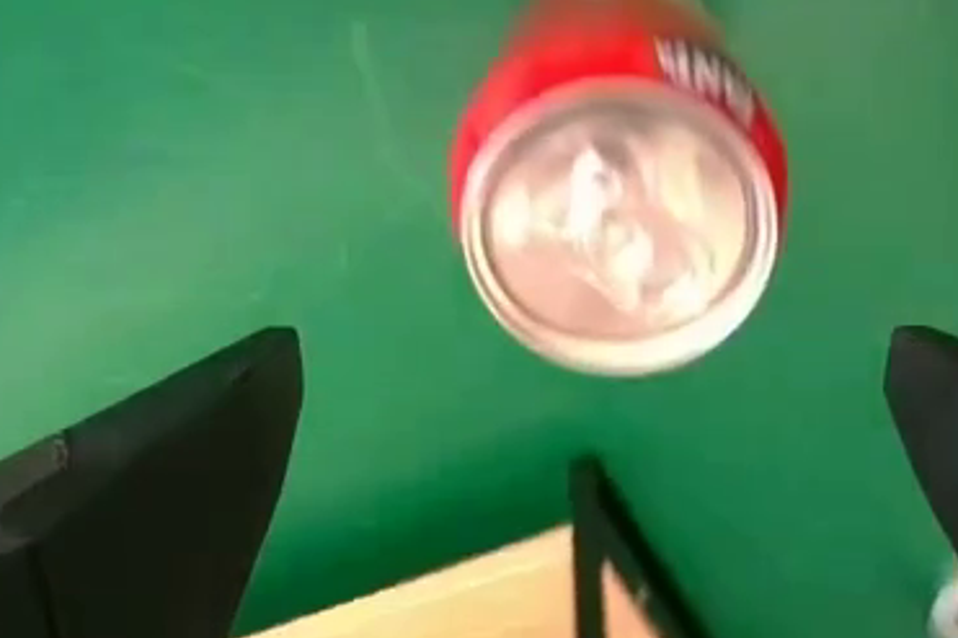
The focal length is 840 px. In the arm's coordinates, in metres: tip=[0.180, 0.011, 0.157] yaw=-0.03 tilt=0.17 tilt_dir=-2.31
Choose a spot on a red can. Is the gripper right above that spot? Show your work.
Red can: pixel (618, 169)
Spot straight below the gripper: (625, 221)
Gap right in the image ≈ -0.002 m
Gap up in the image ≈ 0.009 m
Image right, in the arm's axes = (cos(yaw), sin(yaw)) = (cos(-0.03), sin(-0.03)) = (1.000, -0.030)
Image up, in the arm's axes = (-sin(yaw), cos(yaw)) = (0.030, 1.000)
Move = gap right × image right + gap up × image up = -0.002 × (1.000, -0.030) + 0.009 × (0.030, 1.000) = (-0.002, 0.009) m
New position = tip + move = (0.180, 0.011) + (-0.002, 0.009) = (0.178, 0.020) m
Distance to move = √((-0.002)² + 0.009²) = 0.009 m
Lined up (within 0.02 m)? 0.009 < 0.02, so yes
